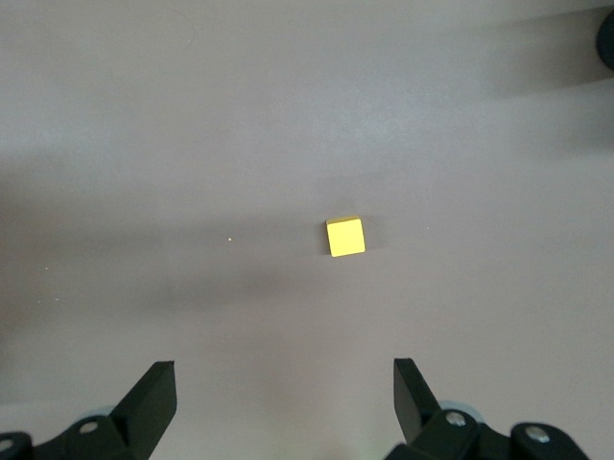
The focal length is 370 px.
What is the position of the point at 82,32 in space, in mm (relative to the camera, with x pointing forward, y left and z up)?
(544, 335, 296)

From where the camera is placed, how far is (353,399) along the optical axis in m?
0.639

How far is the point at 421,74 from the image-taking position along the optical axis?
0.540 meters

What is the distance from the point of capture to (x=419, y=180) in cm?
56.8

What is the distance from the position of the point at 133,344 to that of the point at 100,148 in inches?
13.04

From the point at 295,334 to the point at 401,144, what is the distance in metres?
0.350

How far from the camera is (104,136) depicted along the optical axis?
57.1 cm

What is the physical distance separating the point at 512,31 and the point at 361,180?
0.300m

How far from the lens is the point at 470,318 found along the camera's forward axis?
0.605 metres

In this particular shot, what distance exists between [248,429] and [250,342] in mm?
169

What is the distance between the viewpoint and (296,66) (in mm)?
544

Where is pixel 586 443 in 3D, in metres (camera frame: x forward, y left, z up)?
(0.640, -0.481, -0.368)

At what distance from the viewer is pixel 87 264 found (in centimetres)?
61.0

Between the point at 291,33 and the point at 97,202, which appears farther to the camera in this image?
the point at 97,202

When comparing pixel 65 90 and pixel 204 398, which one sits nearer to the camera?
pixel 65 90

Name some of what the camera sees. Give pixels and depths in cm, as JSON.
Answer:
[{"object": "yellow block", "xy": [345, 237], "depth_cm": 54.3}]

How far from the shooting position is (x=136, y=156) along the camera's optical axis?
0.576 metres

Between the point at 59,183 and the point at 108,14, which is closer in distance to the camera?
the point at 108,14
